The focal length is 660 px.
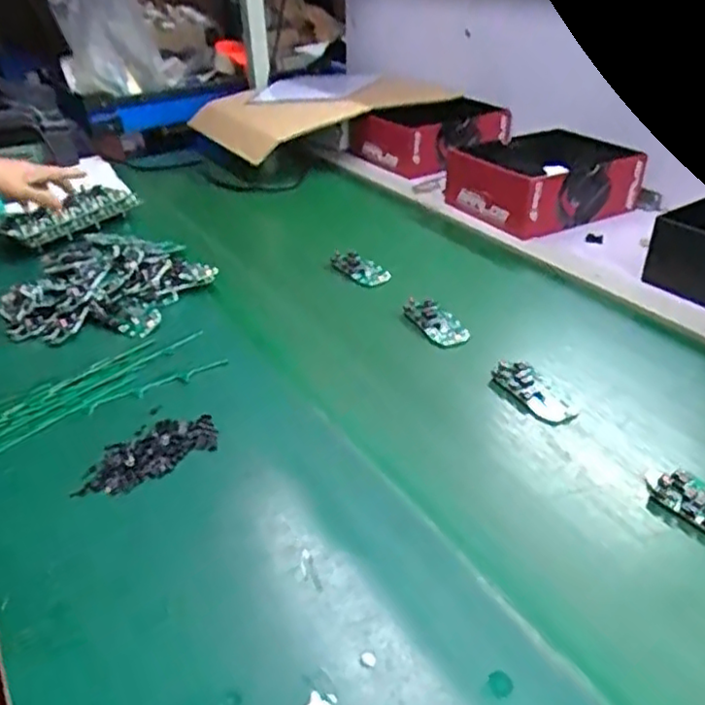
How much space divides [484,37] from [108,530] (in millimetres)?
1145

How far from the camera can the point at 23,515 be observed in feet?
1.75

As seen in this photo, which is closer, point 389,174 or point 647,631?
point 647,631

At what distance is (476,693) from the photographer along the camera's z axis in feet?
1.28

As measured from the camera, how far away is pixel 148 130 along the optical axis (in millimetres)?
1445

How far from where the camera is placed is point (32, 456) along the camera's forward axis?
0.59m

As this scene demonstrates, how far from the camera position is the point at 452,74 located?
4.381ft

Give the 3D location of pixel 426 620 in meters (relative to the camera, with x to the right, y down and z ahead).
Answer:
(0.049, 0.176, 0.433)

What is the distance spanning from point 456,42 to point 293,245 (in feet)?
1.86

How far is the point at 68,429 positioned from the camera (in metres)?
0.62

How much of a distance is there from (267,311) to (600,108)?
3.157 feet

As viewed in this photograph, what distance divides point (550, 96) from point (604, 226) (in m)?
0.50

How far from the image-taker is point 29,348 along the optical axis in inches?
29.55

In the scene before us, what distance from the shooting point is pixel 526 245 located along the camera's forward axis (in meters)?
0.93

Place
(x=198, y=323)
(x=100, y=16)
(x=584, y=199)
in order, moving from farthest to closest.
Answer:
(x=100, y=16) > (x=584, y=199) > (x=198, y=323)

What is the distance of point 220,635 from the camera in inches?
17.29

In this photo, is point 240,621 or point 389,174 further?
point 389,174

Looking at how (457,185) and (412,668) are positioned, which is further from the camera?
(457,185)

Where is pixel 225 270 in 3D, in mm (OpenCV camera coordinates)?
(-165, -107, 852)

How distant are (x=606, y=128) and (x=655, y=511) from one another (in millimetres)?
1076

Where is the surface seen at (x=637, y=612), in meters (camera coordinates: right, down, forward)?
(0.189, 0.173, 0.436)

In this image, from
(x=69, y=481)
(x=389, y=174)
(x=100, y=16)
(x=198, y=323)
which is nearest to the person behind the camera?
(x=69, y=481)

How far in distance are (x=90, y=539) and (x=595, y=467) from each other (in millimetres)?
416
